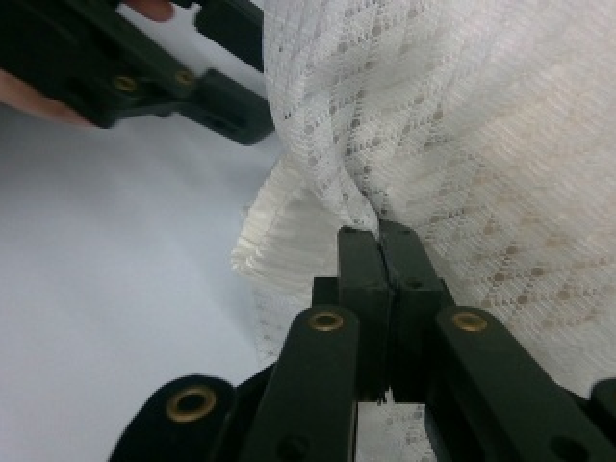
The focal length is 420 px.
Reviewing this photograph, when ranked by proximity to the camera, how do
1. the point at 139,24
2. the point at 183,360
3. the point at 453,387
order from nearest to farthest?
the point at 453,387, the point at 183,360, the point at 139,24

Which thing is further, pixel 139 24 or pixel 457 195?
pixel 139 24

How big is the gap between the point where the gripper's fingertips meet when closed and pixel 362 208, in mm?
13

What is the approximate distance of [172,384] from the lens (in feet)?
0.202

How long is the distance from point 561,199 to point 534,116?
24 mm

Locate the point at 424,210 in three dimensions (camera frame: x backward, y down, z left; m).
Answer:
(-0.132, -0.006, -0.037)

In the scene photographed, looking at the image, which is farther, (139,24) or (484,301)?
(139,24)

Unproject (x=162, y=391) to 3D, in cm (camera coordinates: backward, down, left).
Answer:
(-6.0, 2.3, 2.0)

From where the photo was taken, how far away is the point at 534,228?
0.365 ft

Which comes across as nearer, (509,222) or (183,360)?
(509,222)

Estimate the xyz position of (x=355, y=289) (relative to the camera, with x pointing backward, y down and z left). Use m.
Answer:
(-0.079, 0.011, -0.009)

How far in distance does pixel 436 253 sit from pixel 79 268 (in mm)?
157

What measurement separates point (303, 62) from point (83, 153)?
154 mm

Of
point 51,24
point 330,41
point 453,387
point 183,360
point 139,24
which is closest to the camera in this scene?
point 453,387

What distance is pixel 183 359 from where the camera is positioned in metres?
0.177

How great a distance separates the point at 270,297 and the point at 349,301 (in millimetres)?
103

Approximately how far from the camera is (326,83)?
10.6cm

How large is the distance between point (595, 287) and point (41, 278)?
0.216 metres

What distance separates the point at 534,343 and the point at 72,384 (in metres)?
0.180

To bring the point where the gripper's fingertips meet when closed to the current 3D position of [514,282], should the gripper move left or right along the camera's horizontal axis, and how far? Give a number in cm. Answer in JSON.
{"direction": "right", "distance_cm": 4.3}

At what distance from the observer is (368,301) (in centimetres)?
8.0

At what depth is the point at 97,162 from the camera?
20.8 centimetres

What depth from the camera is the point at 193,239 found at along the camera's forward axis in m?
0.191

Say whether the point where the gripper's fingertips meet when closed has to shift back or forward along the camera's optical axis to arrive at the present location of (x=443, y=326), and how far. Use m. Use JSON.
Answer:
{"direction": "back", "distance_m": 0.042}

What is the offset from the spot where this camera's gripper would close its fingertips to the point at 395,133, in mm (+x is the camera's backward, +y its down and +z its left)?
(-13, -36, -9)

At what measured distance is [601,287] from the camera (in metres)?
0.101

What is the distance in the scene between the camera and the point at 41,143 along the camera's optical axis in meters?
0.215
